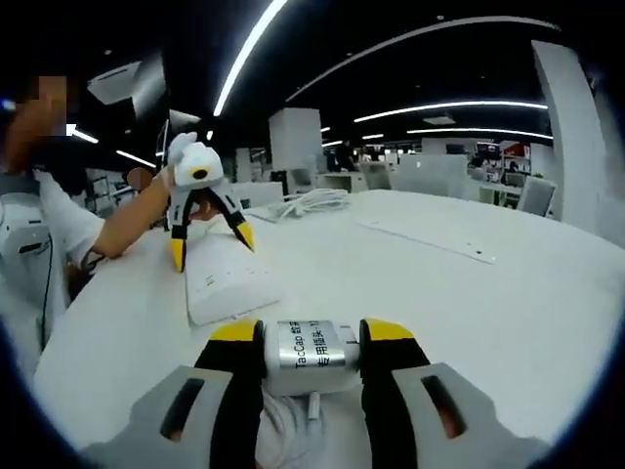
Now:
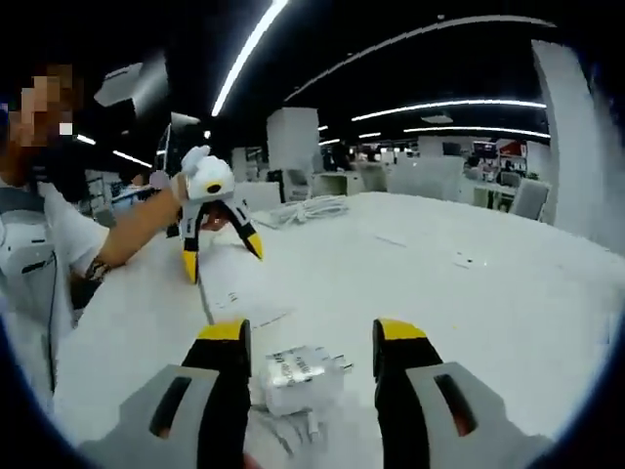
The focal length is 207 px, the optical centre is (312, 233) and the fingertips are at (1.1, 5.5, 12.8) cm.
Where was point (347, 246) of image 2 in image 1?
[344, 237]
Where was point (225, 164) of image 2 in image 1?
[212, 152]
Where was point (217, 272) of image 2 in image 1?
[203, 259]
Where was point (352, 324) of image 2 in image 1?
[345, 314]
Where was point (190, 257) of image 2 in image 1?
[178, 245]
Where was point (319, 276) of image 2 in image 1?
[312, 265]
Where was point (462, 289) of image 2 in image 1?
[466, 282]
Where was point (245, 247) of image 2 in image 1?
[235, 236]
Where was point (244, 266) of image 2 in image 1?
[233, 255]
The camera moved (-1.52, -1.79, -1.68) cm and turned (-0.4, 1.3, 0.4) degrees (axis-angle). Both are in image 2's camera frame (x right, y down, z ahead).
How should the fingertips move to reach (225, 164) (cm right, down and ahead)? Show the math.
Match in image 1: (212, 152)
Lens distortion: too large to triangulate
Depth ≈ 28.1 cm
Right of the camera ≈ -13.1 cm
Down from the camera ≈ -10.5 cm
From the fingertips = (right, down, depth) − fingertips = (-13.1, -10.5, 28.1) − (1.1, 5.5, 12.8) = (-14.2, -16.0, 15.3) cm
Between the fingers? no
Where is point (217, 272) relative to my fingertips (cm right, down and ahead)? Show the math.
Match in image 1: (203, 259)
Lens distortion: too large to triangulate
Depth ≈ 26.4 cm
Right of the camera ≈ -13.2 cm
Down from the camera ≈ 5.4 cm
From the fingertips = (right, down, depth) − fingertips = (-13.2, 5.4, 26.4) − (1.1, 5.5, 12.8) = (-14.3, -0.1, 13.6) cm
Between the fingers? no
